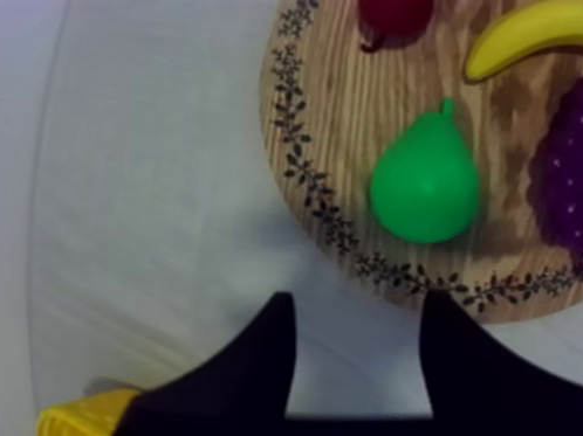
### The pear at (425, 187) width?
6.8 centimeters

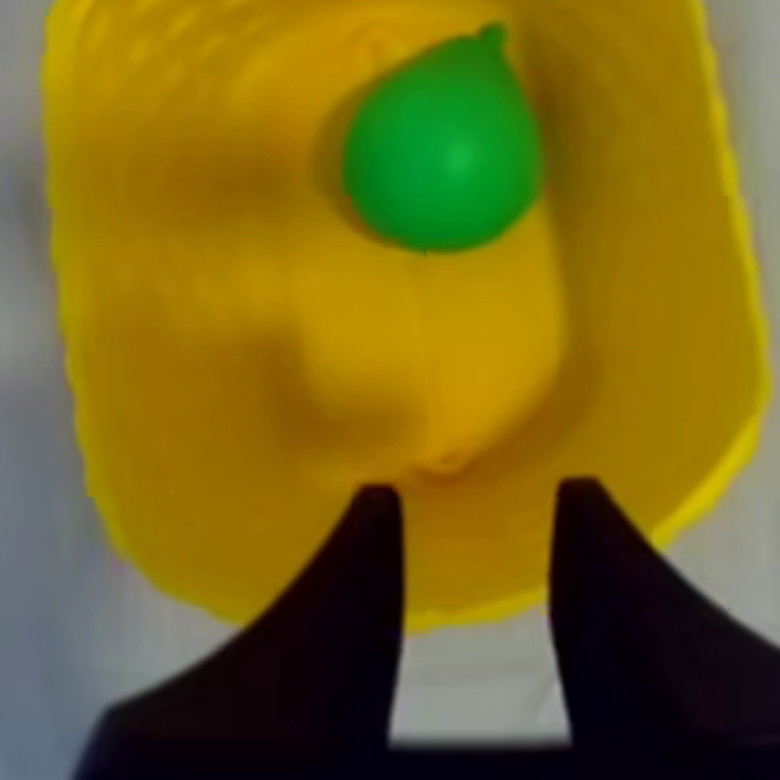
### The green pear at (441, 142) width?
6.5 centimeters

